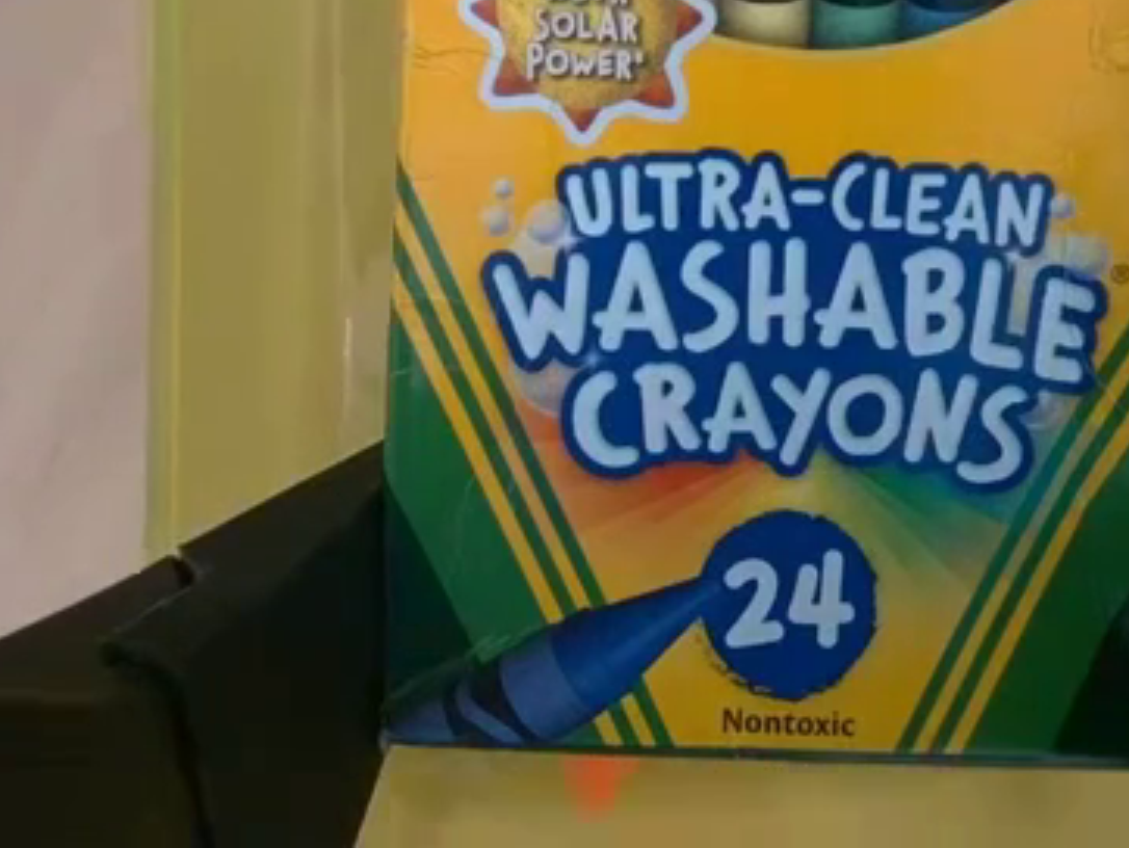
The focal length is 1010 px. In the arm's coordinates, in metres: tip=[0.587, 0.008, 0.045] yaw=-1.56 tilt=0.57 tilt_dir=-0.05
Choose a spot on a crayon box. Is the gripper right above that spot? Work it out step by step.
Crayon box: pixel (799, 257)
Where the gripper would land: (777, 463)
Offset right in the image ≈ -0.003 m
Offset up in the image ≈ 0.015 m
Image right, in the arm's axes = (cos(yaw), sin(yaw)) = (cos(-1.56), sin(-1.56)) = (0.011, -1.000)
Image up, in the arm's axes = (-sin(yaw), cos(yaw)) = (1.000, 0.011)
Move = offset right · image right + offset up · image up = -0.003 · (0.011, -1.000) + 0.015 · (1.000, 0.011) = (0.015, 0.003) m
Target = tip + move = (0.587, 0.008) + (0.015, 0.003) = (0.602, 0.011) m
Distance to move = √(0.015² + 0.003²) = 0.015 m
Lined up (within 0.02 m)? 0.015 < 0.02, so yes
